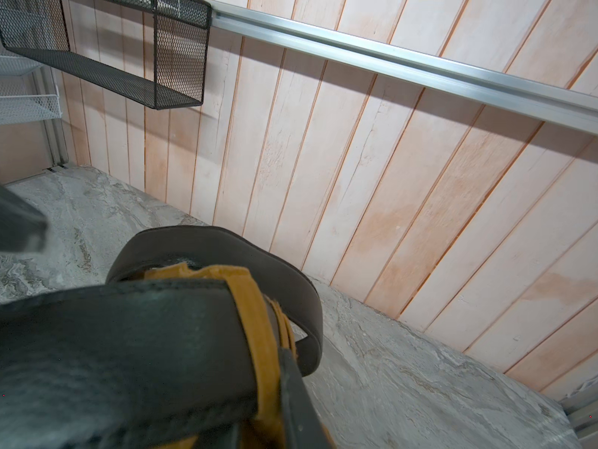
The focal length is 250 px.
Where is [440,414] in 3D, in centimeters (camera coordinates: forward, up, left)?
(39.1, -25.0, -19.6)

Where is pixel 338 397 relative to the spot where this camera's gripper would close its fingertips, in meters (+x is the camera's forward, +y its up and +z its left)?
(0.262, -0.172, -0.064)

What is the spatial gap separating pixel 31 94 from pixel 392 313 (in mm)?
887

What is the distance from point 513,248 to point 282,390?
45.9 cm

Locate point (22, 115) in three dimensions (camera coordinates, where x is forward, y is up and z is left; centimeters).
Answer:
(45.1, 21.6, 58.8)

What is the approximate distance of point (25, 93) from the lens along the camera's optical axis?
467 millimetres

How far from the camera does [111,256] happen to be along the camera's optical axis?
16.14 inches

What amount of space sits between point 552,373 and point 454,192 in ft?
1.04

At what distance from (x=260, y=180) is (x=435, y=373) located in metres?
0.43

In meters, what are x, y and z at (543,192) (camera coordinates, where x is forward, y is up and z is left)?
(0.376, 0.039, -0.313)

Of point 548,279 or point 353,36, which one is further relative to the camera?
point 548,279

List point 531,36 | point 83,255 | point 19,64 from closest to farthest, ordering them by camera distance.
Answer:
point 531,36
point 83,255
point 19,64

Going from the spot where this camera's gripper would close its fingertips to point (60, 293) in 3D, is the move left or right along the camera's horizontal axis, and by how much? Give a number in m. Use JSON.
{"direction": "left", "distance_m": 0.051}

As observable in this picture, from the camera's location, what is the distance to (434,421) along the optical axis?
37.8 centimetres

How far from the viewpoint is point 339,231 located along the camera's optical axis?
487 mm

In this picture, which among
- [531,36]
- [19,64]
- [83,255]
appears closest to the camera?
[531,36]

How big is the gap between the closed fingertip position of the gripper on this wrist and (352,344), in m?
0.38

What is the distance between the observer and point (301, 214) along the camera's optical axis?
0.50 m

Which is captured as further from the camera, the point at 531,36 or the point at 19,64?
the point at 19,64

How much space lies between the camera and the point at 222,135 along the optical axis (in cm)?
47.3

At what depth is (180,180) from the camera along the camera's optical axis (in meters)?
0.54

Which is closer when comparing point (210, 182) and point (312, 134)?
point (312, 134)

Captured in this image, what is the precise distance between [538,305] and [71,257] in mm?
746

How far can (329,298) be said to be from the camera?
0.50 meters

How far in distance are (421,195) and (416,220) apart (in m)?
0.04

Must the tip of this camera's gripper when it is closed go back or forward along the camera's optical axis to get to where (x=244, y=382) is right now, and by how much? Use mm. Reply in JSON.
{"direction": "back", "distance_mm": 26}

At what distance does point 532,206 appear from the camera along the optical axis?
385 millimetres
